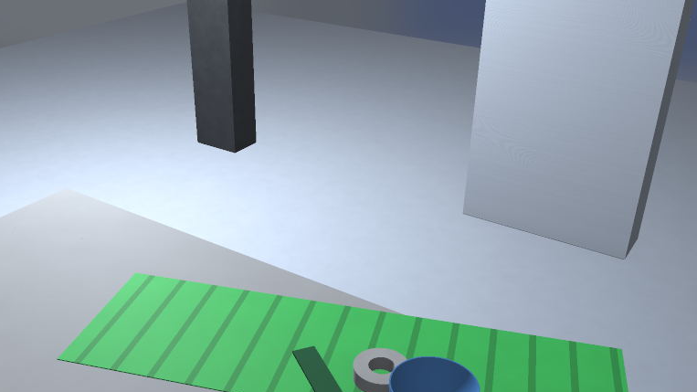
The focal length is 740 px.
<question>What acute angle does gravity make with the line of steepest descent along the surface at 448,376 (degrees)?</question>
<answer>16 degrees</answer>
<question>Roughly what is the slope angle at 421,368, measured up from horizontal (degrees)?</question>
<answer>80 degrees</answer>
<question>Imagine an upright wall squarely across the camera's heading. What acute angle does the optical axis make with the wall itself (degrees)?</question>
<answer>64 degrees</answer>
